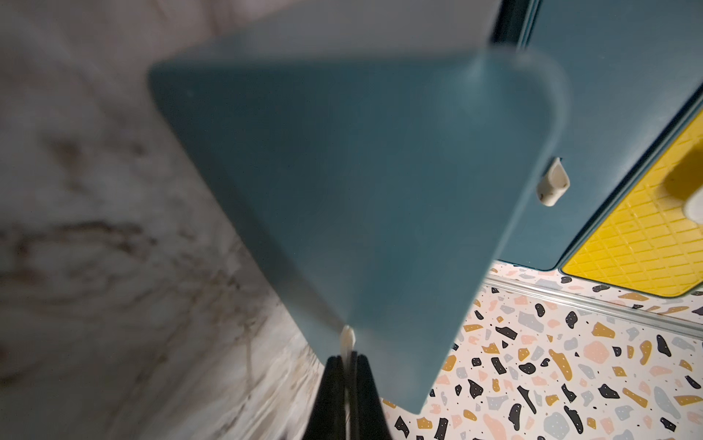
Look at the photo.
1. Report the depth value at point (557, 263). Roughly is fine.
0.19 m from the camera.
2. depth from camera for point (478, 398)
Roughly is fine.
Depth: 0.69 m.
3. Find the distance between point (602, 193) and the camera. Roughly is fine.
Roughly 0.15 m.
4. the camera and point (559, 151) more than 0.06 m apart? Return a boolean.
True
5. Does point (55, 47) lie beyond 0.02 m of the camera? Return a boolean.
True
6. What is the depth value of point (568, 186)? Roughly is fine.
About 0.14 m.
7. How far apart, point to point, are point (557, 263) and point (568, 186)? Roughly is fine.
That's roughly 0.09 m.
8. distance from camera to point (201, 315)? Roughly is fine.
The camera is 0.07 m from point (201, 315).
